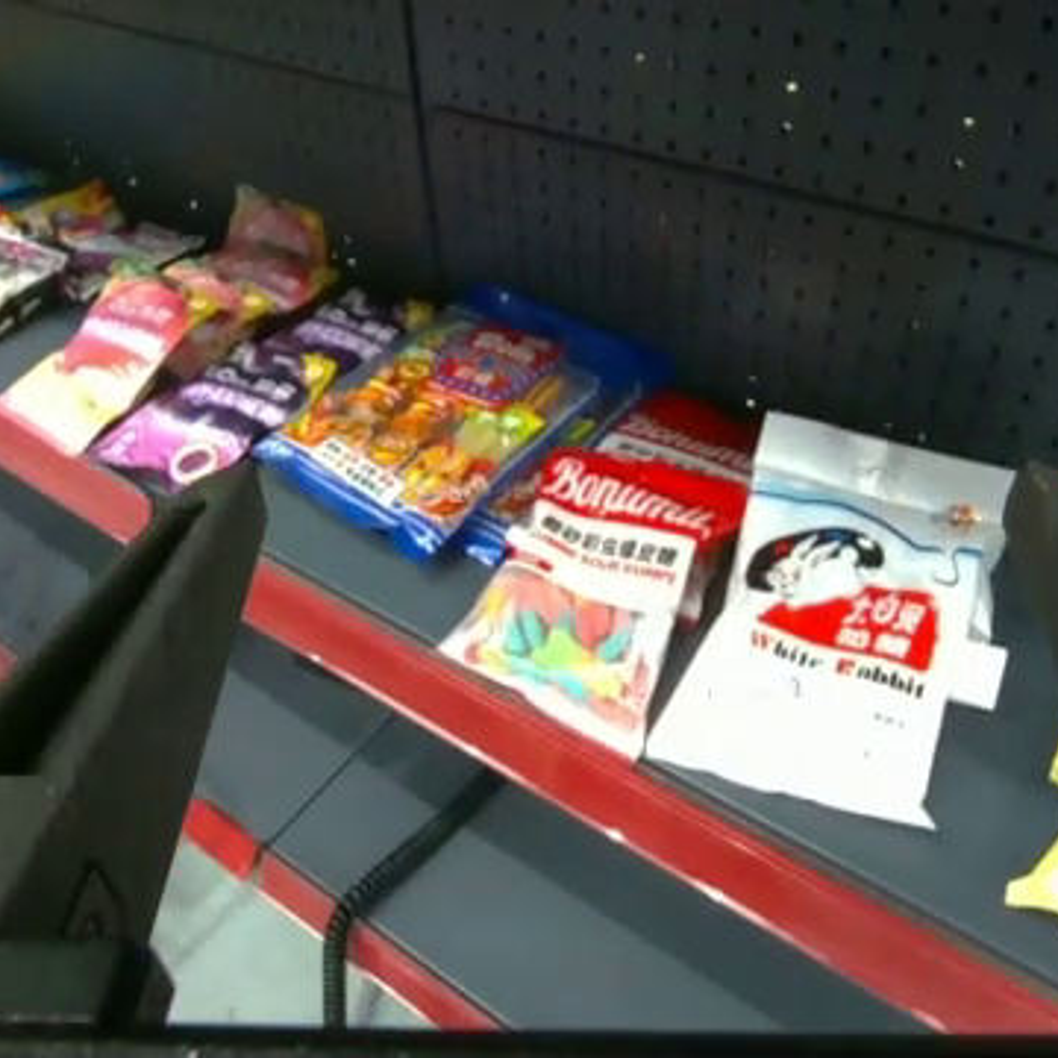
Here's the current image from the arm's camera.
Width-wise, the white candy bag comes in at 121mm.
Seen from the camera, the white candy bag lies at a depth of 489mm.
